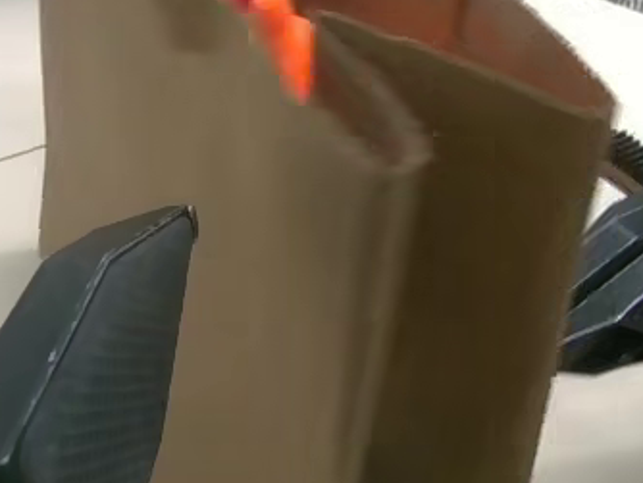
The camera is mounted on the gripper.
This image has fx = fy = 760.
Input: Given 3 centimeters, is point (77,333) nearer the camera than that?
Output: nope
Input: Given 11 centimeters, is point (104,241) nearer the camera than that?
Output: yep
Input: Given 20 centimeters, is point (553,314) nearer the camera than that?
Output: yep
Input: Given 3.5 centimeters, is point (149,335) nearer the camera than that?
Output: nope
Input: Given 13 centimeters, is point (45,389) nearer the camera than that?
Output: yep
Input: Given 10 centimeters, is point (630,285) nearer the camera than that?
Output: nope
